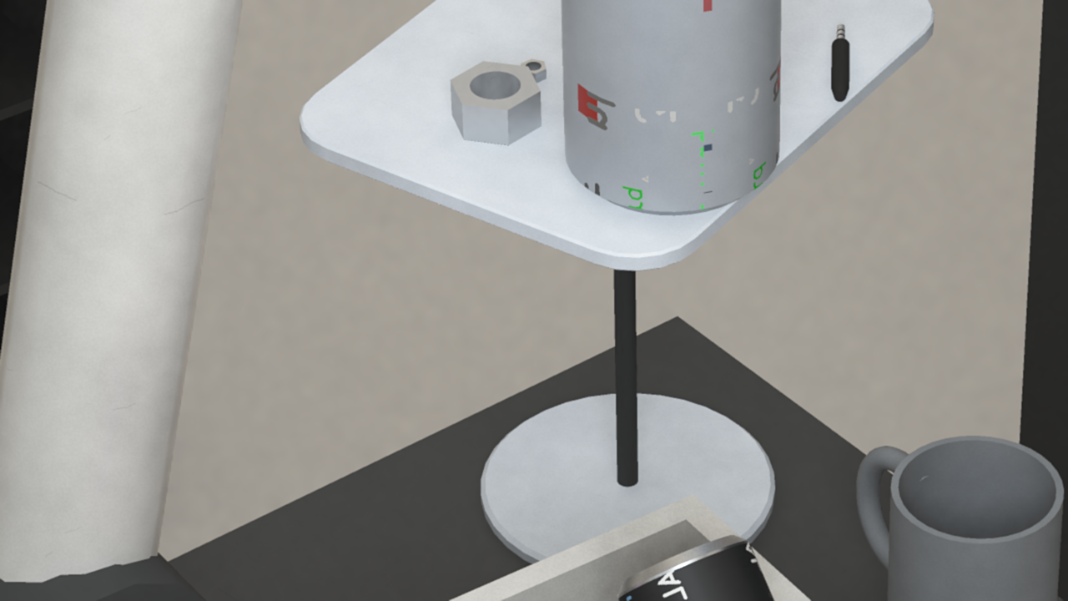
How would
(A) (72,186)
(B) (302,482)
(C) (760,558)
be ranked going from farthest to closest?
1. (B) (302,482)
2. (C) (760,558)
3. (A) (72,186)

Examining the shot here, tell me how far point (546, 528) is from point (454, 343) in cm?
151.2

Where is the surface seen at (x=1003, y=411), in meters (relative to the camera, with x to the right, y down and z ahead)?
(0.356, 0.085, 3.277)

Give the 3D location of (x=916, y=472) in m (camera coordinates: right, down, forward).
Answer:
(0.156, 0.070, 1.760)

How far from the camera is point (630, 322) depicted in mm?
1824

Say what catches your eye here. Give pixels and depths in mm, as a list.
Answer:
- nut (536, 68): 1745 mm
- plug (840, 65): 1732 mm

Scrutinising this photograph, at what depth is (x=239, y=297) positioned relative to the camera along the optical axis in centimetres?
341.9

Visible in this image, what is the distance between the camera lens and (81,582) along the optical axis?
1627 millimetres

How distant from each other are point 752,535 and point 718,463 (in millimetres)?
49

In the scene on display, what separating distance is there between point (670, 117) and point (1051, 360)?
0.592 m

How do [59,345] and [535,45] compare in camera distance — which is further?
[535,45]

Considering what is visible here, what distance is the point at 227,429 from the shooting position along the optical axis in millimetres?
3282

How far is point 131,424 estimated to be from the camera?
1606 mm

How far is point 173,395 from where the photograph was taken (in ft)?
5.303

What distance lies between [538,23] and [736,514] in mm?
238

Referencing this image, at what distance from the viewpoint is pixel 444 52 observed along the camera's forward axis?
1.760 m

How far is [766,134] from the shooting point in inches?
65.27

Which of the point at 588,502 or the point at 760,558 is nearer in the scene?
the point at 760,558
